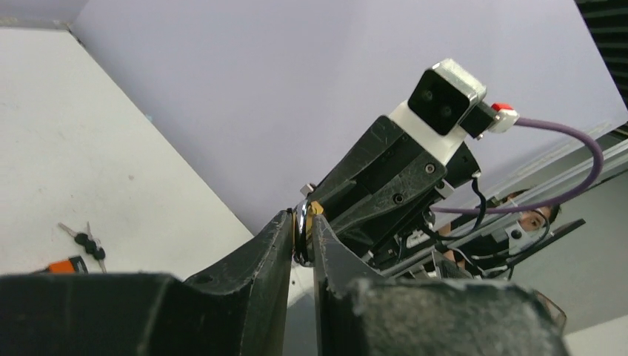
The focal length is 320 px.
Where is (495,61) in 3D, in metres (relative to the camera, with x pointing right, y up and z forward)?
(0.411, 0.270, 0.712)

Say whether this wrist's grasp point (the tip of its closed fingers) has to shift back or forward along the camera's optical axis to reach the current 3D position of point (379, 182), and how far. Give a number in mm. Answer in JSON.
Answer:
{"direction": "forward", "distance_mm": 89}

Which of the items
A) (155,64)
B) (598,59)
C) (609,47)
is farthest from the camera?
(609,47)

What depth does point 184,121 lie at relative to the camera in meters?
0.86

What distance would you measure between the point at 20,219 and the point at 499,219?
92.4cm

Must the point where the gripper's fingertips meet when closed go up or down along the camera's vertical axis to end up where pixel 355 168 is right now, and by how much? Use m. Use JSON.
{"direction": "up", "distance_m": 0.026}

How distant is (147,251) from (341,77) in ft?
1.86

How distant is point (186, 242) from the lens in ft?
2.31

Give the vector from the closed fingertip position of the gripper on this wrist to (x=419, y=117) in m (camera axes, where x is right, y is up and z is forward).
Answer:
(0.089, 0.067, 0.101)

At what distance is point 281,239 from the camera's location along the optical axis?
112 mm

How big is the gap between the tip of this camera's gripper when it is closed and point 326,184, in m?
0.07

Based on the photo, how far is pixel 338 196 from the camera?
0.720ft

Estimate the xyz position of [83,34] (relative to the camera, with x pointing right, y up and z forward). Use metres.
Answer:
(-0.592, 0.381, 0.819)

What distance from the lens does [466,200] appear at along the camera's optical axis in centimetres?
86.3

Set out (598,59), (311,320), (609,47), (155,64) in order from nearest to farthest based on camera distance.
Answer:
1. (598,59)
2. (155,64)
3. (311,320)
4. (609,47)

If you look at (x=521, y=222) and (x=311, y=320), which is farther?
(x=311, y=320)

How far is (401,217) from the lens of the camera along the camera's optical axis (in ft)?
0.76

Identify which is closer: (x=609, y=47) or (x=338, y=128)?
(x=338, y=128)

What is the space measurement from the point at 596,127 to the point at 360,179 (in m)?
0.80

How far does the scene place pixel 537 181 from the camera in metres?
0.80

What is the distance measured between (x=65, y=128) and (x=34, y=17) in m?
0.32

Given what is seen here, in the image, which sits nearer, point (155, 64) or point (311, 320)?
point (155, 64)

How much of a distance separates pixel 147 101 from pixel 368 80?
0.58 meters

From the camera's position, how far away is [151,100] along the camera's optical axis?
2.810 feet

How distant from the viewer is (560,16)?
670mm

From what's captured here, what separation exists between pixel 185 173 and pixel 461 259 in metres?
0.75

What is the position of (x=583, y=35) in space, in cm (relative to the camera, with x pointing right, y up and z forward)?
(57.9, 31.2, 67.6)
